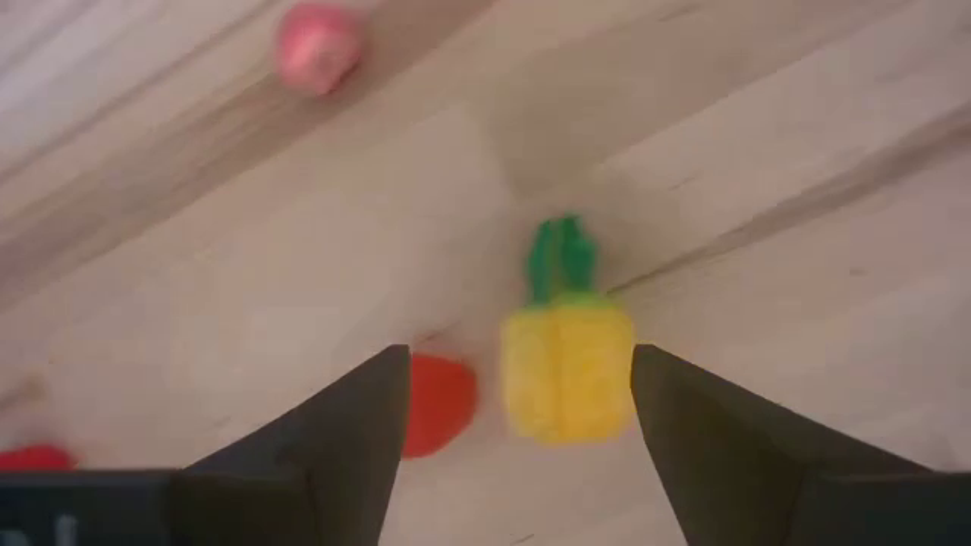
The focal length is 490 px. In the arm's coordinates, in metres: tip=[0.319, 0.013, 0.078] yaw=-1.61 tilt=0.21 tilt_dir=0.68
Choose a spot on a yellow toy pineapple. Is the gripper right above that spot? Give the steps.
Yellow toy pineapple: at (568, 334)
Going straight down, the gripper lands at: (537, 291)
Offset right in the picture ~ 0.010 m
Offset up in the picture ~ -0.012 m
Picture right, in the arm's axes = (cos(yaw), sin(yaw)) = (cos(-1.61), sin(-1.61)) = (-0.039, -0.999)
Picture up, in the arm's axes = (-sin(yaw), cos(yaw)) = (0.999, -0.039)
Move = offset right * picture right + offset up * picture up = 0.010 * (-0.039, -0.999) + (-0.012) * (0.999, -0.039) = (-0.012, -0.010) m
New position = tip + move = (0.319, 0.013) + (-0.012, -0.010) = (0.307, 0.003) m
Distance to move = sqrt((-0.012)**2 + (-0.010)**2) = 0.016 m
Lined up (within 0.02 m)? 0.016 < 0.02, so yes
